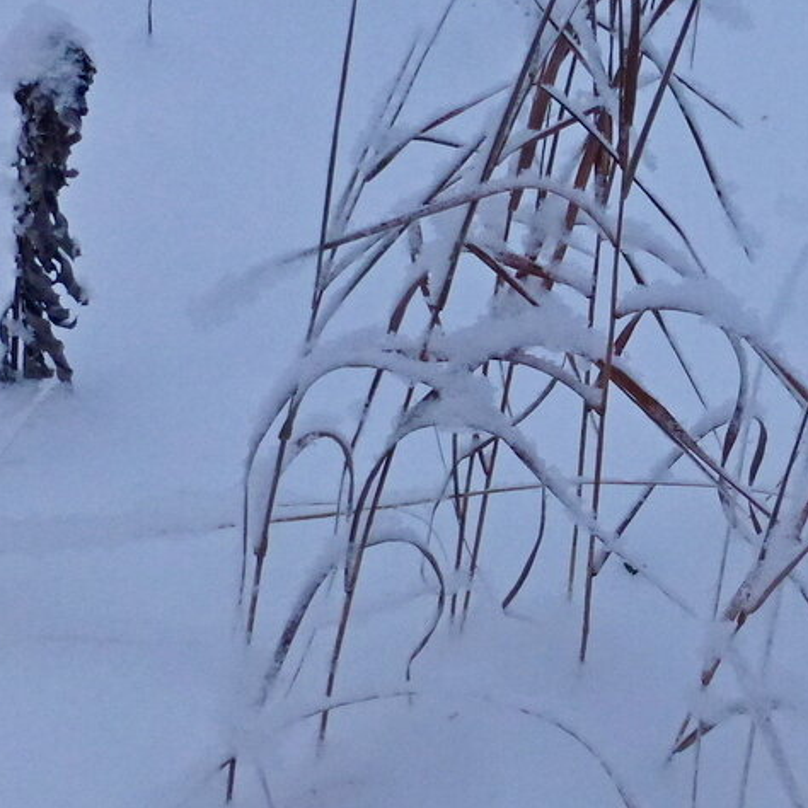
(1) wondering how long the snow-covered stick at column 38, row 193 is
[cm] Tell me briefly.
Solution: 23.0 cm end to end.
